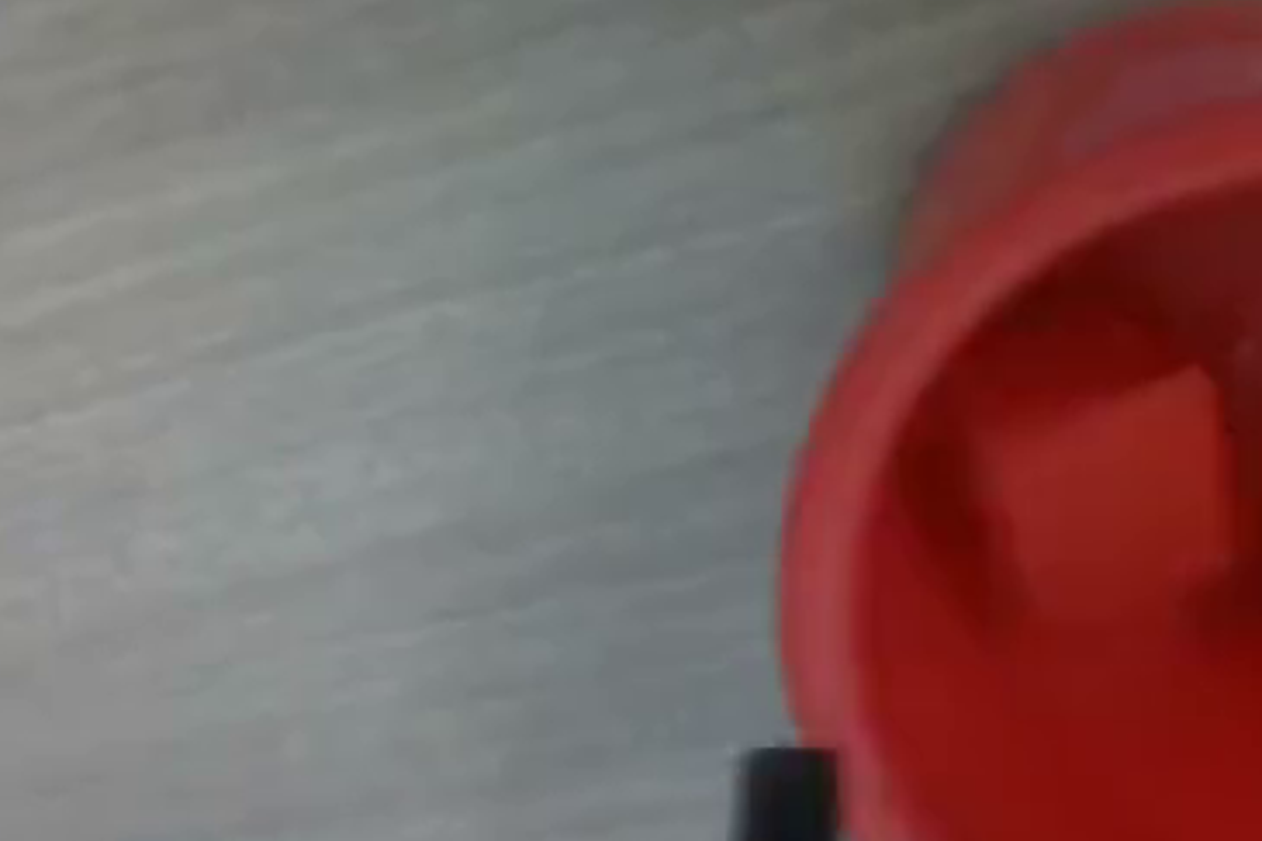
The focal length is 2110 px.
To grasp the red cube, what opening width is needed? The breadth of the red cube is about 1.0 inches.
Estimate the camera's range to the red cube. The camera sees the red cube at a depth of 8.8 inches.
